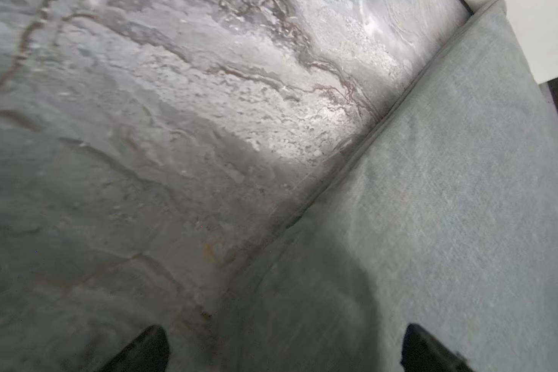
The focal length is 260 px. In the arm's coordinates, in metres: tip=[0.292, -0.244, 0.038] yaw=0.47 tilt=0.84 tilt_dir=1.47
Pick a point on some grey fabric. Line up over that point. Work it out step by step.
Grey fabric: at (459, 232)
Going straight down, the gripper lands at: (257, 330)
Offset right in the image: about 0.110 m
Offset up in the image: about 0.044 m
Image right, in the arm's axes = (cos(yaw), sin(yaw)) = (cos(0.47), sin(0.47)) = (0.892, 0.453)
Image up, in the arm's axes = (-sin(yaw), cos(yaw)) = (-0.453, 0.892)
Move = offset right * image right + offset up * image up = 0.110 * (0.892, 0.453) + 0.044 * (-0.453, 0.892) = (0.078, 0.089) m
Goal = tip + move = (0.292, -0.244) + (0.078, 0.089) = (0.370, -0.155) m
Length of the move = sqrt(0.078^2 + 0.089^2) = 0.118 m
Already lined up (within 0.02 m)? 0.118 >= 0.02, so no
